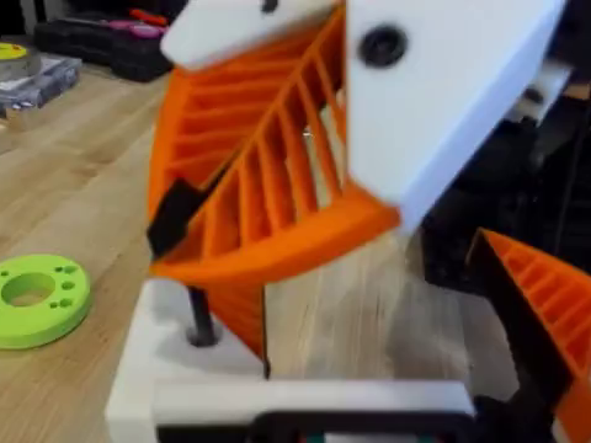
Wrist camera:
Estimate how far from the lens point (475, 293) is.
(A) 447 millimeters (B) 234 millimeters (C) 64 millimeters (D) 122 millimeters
A
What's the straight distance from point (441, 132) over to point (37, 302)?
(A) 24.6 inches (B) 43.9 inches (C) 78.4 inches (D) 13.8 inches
D
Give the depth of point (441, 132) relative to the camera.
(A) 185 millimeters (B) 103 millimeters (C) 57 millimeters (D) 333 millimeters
B
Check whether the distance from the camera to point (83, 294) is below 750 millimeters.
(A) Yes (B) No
A
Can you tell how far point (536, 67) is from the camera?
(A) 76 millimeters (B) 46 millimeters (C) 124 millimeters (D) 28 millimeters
C
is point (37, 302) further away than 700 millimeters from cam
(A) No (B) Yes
A
